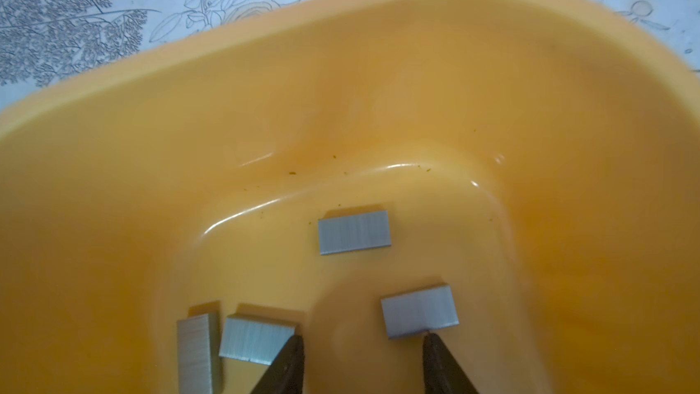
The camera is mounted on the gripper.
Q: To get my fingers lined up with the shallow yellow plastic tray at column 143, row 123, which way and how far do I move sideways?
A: left by 5 cm
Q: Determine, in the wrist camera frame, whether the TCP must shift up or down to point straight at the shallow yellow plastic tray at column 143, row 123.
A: up
